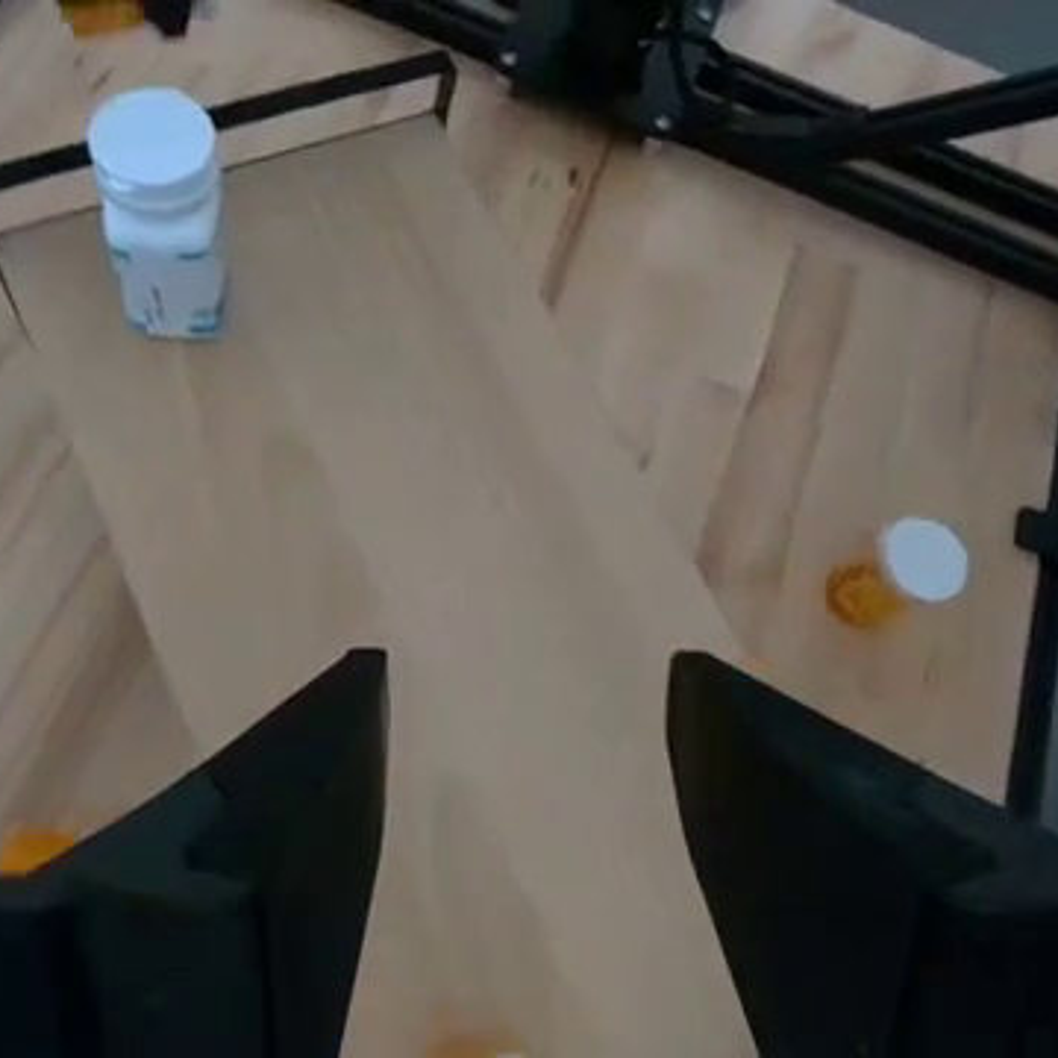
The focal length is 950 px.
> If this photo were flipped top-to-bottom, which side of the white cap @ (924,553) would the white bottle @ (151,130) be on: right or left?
Left
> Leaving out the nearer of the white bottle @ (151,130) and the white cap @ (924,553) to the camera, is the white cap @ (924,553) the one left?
Yes
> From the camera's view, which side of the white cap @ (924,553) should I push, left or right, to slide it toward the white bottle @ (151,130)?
Right
